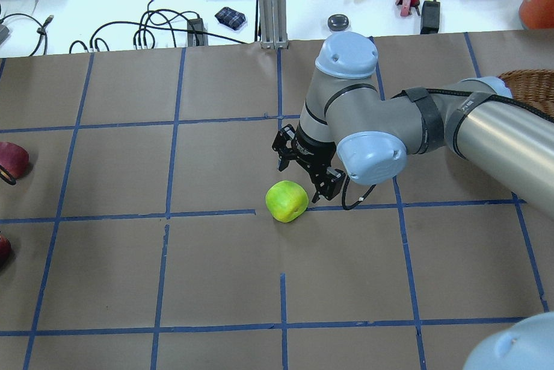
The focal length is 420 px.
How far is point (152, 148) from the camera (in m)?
0.971
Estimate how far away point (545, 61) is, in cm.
100.2
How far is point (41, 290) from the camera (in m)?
0.840
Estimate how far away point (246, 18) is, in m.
1.221
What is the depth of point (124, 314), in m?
0.809
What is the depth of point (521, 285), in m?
0.795
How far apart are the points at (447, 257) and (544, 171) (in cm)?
47.6
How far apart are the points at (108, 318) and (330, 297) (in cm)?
42.7
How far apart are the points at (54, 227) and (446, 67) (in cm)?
97.3
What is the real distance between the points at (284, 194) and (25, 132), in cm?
66.0
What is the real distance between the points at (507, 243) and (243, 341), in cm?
55.2
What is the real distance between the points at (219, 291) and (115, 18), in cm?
93.3
